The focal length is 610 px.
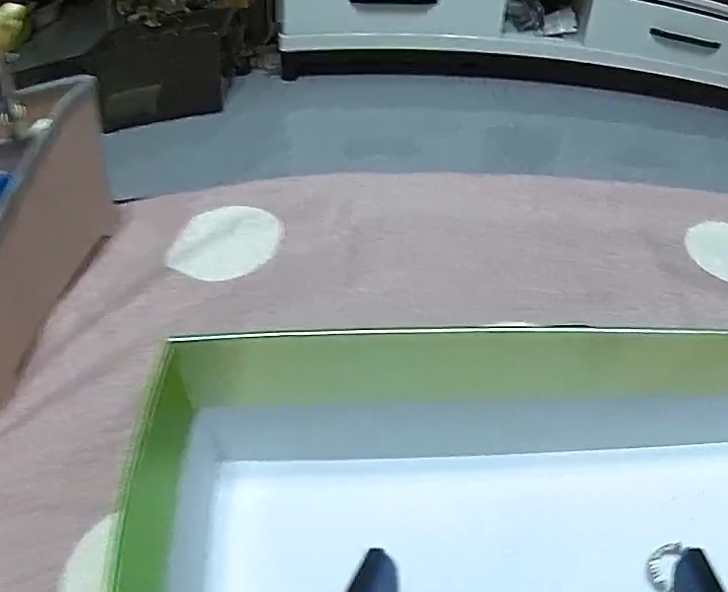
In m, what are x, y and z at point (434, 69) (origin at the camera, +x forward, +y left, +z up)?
(1.669, -0.169, 0.659)

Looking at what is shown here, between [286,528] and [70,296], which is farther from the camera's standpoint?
[70,296]

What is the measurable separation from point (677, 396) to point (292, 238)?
231mm

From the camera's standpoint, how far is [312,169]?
51.30 inches

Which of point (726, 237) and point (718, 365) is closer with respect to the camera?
point (718, 365)

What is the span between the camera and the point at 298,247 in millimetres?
349

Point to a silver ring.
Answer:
[665, 562]

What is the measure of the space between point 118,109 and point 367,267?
1453 mm

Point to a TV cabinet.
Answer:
(582, 16)

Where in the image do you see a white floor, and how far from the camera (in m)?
[532, 509], 0.218 m

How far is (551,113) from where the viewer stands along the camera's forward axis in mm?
1521

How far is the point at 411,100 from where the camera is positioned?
1.560 metres

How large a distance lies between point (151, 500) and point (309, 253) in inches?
7.80

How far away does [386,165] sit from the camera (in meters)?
1.307

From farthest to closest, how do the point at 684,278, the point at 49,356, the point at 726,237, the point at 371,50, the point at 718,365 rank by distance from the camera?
the point at 371,50 → the point at 726,237 → the point at 684,278 → the point at 49,356 → the point at 718,365

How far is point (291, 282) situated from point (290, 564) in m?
0.160

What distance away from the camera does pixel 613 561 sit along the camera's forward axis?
0.198 m

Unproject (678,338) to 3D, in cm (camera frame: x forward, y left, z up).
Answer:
(19.1, -10.9, -1.3)

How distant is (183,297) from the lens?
0.324m

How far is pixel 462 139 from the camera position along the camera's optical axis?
54.96 inches
